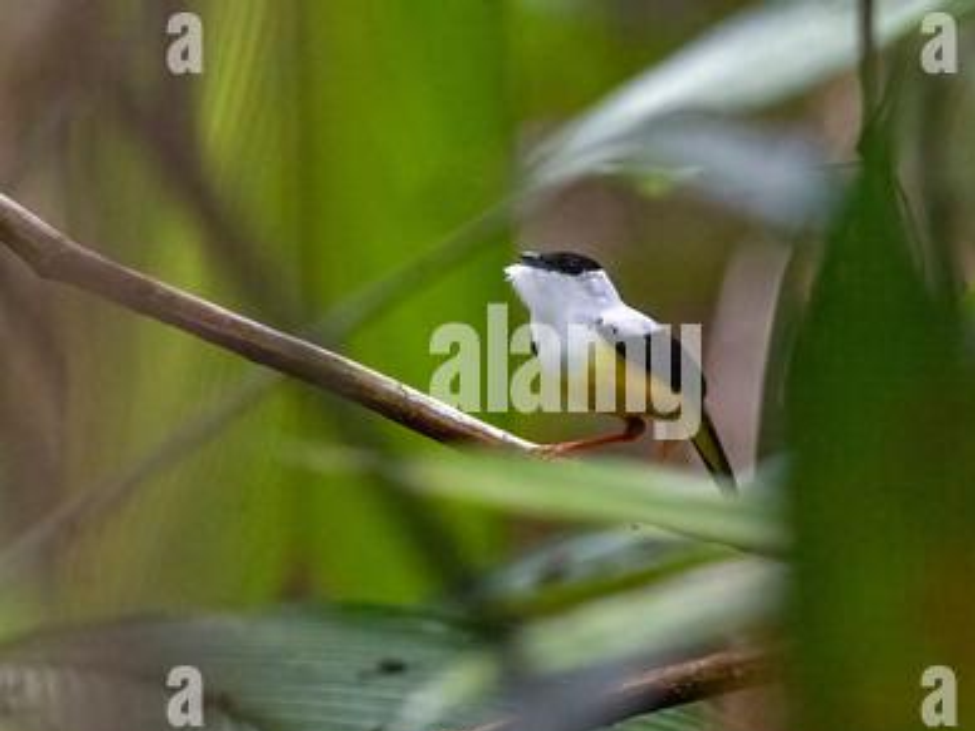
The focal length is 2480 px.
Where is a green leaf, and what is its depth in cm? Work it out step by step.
Position in the image: (604, 493)
Opposite edges: (403, 468), (775, 518)
Apparent size = sqrt((775 - 403)^2 + (518 - 468)^2) = 375 px
Real size: about 11.8 cm
Distance from the camera = focal length * real size / apparent size = 2480 * 11.8 / 375 = 78.0 cm
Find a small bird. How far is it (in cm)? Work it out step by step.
Position in the image: (611, 347)
Opposite edges: (521, 254), (735, 486)
Apparent size = sqrt((735 - 521)^2 + (486 - 254)^2) = 316 px
Real size: about 10.8 cm
Distance from the camera = focal length * real size / apparent size = 2480 * 10.8 / 316 = 84.8 cm
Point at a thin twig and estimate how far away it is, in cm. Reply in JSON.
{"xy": [637, 697], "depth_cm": 81.0}
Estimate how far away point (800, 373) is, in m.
0.53
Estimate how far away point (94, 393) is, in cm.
88.4
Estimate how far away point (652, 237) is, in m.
0.91
